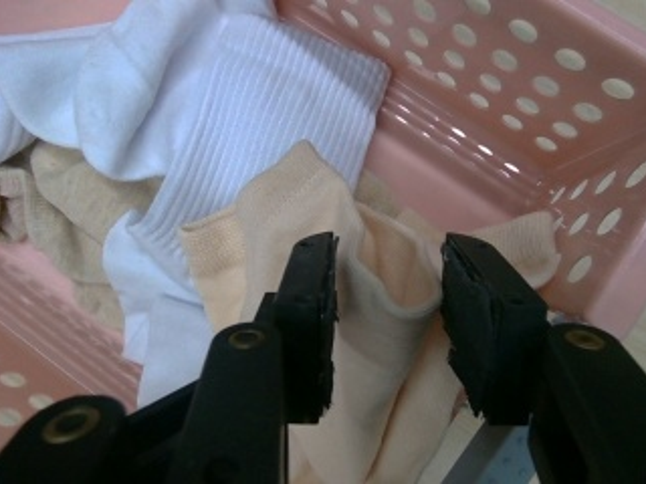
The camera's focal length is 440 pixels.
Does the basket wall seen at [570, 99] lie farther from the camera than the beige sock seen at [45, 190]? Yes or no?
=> No
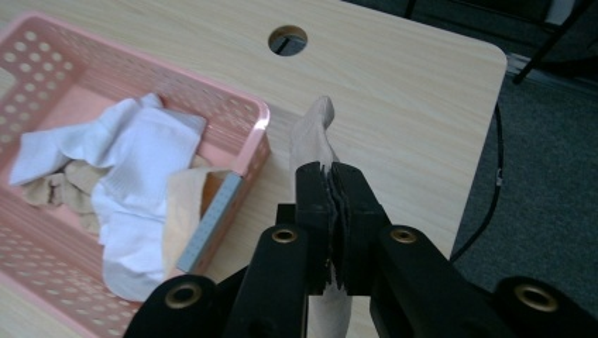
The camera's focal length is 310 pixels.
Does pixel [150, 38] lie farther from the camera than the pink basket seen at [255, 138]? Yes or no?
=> Yes
